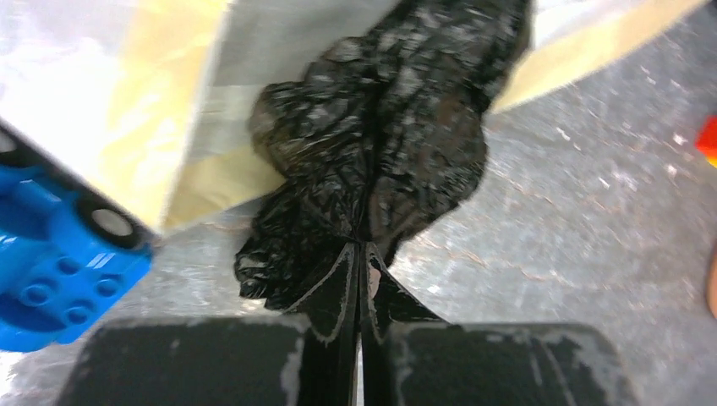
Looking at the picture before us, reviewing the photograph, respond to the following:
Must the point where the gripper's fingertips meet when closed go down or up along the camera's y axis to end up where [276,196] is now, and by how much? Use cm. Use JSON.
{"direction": "up", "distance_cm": 2.2}

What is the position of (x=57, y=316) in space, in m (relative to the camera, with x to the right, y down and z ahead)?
(-0.124, 0.045, 0.146)

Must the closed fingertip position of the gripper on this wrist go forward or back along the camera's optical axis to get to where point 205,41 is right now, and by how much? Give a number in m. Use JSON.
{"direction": "back", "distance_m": 0.046}

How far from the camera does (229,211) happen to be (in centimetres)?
17.6

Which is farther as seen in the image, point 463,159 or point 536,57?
point 536,57

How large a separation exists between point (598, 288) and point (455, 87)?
251mm

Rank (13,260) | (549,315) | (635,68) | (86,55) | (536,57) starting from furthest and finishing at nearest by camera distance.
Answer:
(549,315) → (635,68) → (536,57) → (13,260) → (86,55)

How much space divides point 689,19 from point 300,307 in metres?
0.319

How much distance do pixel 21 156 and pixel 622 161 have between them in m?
0.342

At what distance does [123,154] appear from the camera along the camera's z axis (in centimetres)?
10.1

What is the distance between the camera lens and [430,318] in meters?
0.076

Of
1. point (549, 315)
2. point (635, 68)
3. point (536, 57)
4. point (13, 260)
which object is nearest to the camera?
point (13, 260)

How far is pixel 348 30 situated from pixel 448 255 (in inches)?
5.71

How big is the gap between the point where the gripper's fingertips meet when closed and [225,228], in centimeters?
7.2

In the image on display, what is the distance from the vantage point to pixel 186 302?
0.600ft

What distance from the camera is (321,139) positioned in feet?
0.460

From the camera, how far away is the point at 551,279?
277 millimetres

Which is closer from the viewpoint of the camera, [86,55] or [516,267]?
[86,55]

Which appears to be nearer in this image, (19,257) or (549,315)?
(19,257)

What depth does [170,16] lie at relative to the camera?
0.097 metres

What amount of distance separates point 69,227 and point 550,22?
0.247 meters

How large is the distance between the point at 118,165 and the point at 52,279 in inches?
3.02

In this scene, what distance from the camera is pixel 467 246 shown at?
237 mm

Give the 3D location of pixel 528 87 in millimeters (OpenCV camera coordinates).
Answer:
(90, -64, 199)

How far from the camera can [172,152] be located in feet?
0.347

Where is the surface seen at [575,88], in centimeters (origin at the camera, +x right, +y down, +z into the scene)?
(13.2, -7.3, 22.7)

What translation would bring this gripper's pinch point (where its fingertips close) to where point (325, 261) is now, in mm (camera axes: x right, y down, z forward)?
(-14, 5, -3)
